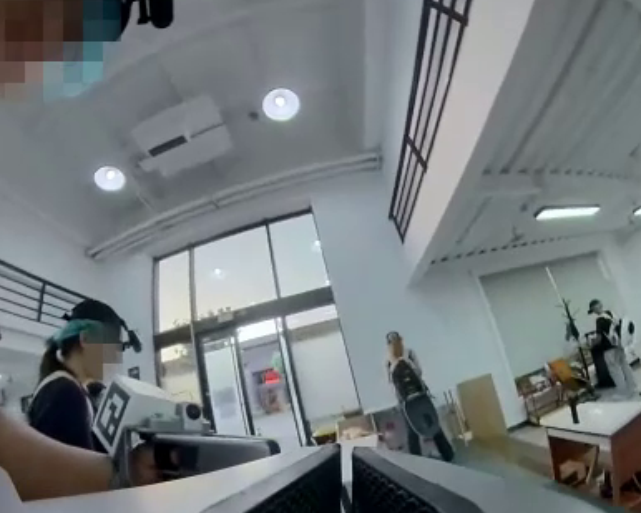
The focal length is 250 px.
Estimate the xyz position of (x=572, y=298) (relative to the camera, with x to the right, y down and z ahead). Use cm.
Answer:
(478.1, 46.9, 345.3)

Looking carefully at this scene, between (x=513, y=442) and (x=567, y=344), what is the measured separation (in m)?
2.39

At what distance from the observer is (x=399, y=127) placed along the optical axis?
138.65 inches

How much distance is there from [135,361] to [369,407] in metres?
4.16

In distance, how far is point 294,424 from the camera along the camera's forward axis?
3.32 m

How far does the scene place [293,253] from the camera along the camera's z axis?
485.2 centimetres

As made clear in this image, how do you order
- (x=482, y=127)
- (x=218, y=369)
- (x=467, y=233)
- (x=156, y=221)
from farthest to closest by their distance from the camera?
(x=156, y=221), (x=218, y=369), (x=467, y=233), (x=482, y=127)

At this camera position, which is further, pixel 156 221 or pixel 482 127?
pixel 156 221

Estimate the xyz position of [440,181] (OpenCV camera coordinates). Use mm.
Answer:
(1125, -762, 2306)

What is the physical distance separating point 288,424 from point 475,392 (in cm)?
299.9

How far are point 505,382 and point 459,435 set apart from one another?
1.26 meters

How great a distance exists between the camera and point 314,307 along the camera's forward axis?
4270mm

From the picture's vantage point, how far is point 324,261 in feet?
14.62

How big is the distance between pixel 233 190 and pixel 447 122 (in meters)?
3.87

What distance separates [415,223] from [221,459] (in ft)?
10.96

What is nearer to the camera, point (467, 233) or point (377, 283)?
point (467, 233)

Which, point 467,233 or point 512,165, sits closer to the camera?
point 512,165

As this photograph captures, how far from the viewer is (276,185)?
4877mm

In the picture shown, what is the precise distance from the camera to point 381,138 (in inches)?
178.14

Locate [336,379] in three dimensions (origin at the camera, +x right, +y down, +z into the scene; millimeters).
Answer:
(230, 1935, 3643)

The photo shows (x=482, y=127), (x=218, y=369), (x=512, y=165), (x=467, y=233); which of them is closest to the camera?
(x=482, y=127)

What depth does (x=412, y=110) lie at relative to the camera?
108.70 inches

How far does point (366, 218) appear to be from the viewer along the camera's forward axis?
4.68 meters
